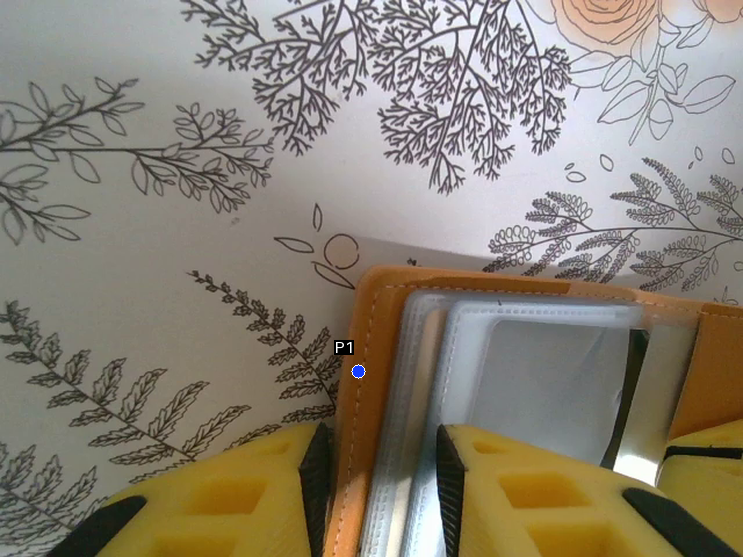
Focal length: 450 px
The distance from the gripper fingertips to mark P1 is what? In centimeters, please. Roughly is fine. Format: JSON {"answer_cm": 2}
